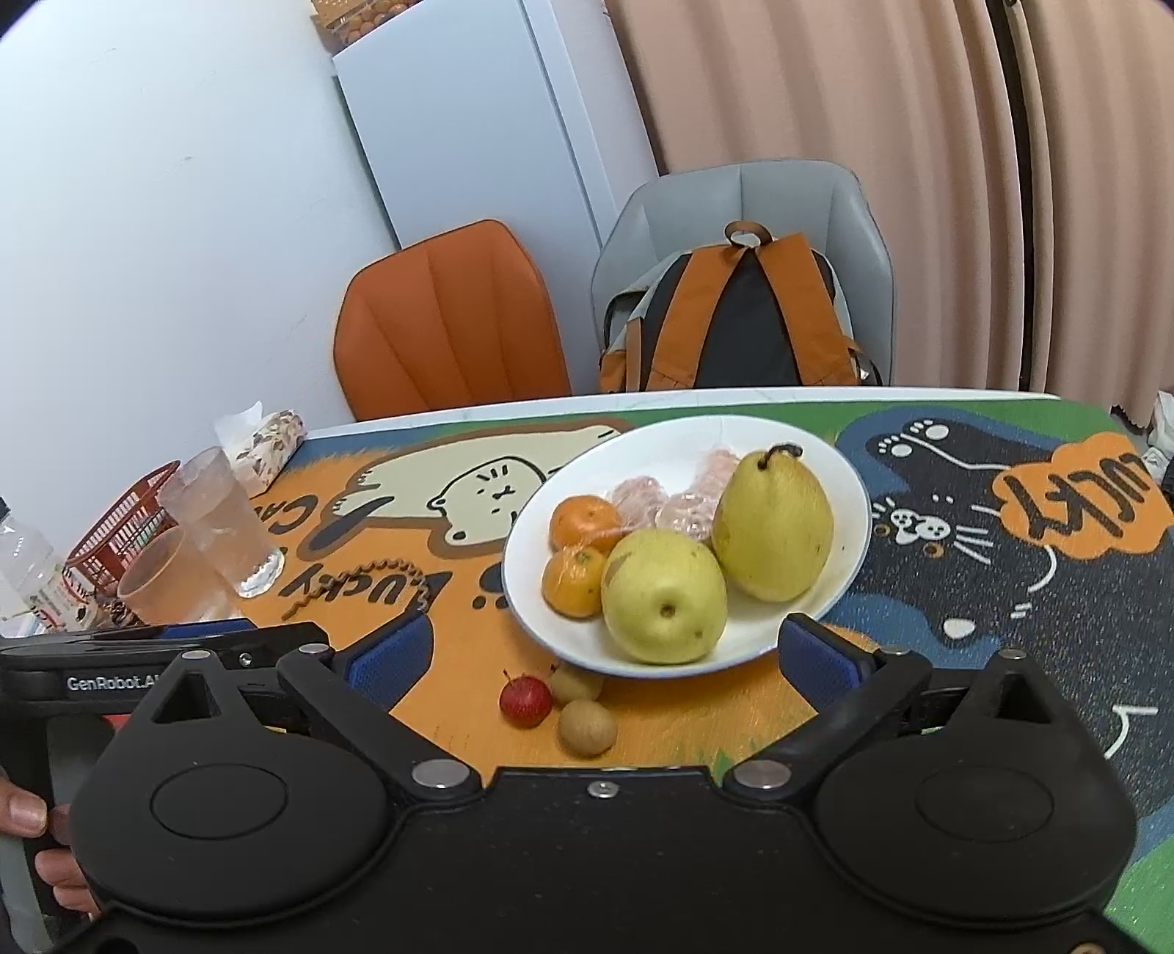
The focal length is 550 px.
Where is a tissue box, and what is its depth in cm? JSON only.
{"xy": [266, 452], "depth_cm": 61.1}
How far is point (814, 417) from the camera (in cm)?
41.1
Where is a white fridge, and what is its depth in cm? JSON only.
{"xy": [503, 111], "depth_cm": 89.5}
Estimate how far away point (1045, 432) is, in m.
0.313
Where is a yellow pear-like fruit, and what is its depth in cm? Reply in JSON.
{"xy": [772, 521], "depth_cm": 23.0}
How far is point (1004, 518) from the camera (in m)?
0.271
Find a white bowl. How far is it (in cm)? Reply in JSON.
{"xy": [666, 452], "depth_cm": 37.4}
